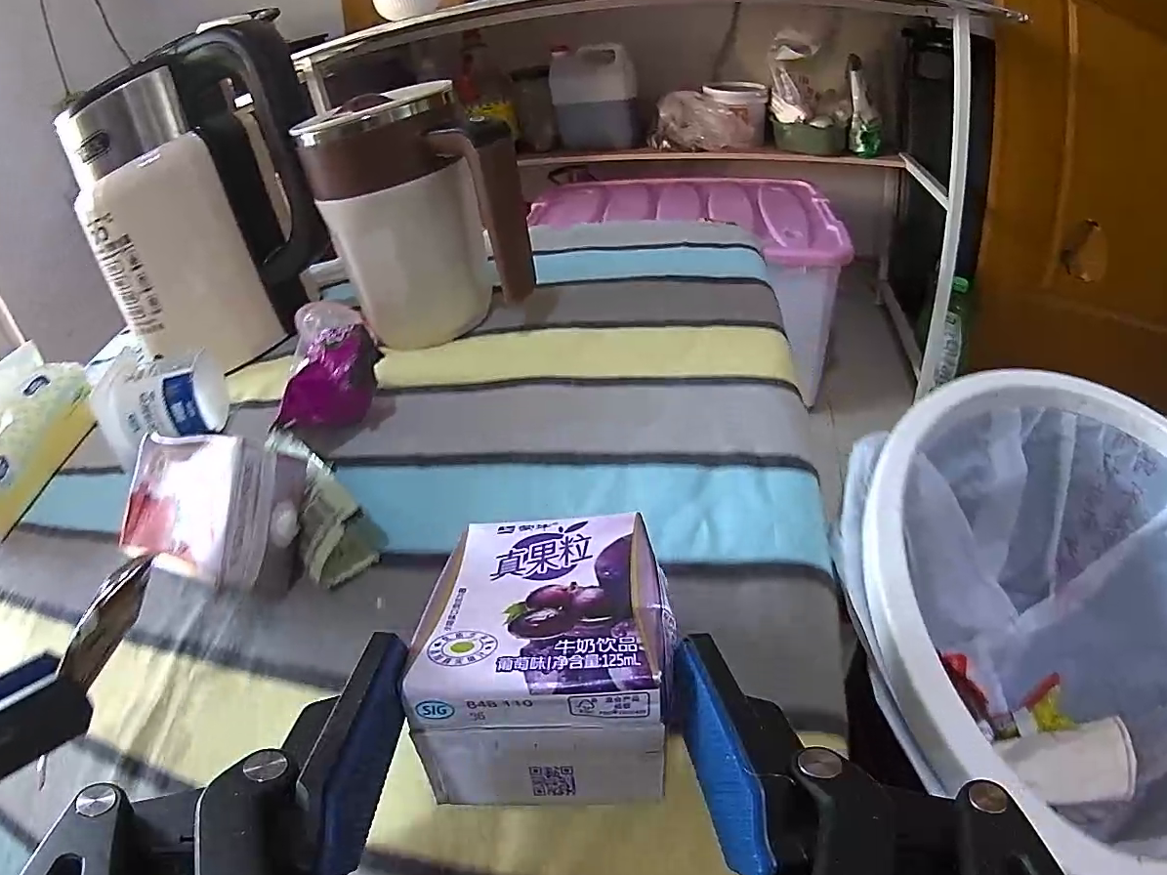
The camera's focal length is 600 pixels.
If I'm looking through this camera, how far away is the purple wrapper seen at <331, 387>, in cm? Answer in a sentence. The distance from the camera to the purple wrapper seen at <331, 387> is 24.6 cm.
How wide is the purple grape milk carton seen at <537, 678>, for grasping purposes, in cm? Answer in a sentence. A grasp on the purple grape milk carton seen at <537, 678> requires a jaw opening of about 5.0 cm.
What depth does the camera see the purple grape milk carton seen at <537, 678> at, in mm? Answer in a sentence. The purple grape milk carton seen at <537, 678> sits 104 mm from the camera.
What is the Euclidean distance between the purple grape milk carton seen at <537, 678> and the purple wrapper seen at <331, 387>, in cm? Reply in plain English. Straight-line distance, the purple grape milk carton seen at <537, 678> to the purple wrapper seen at <331, 387>: 18.5 cm.
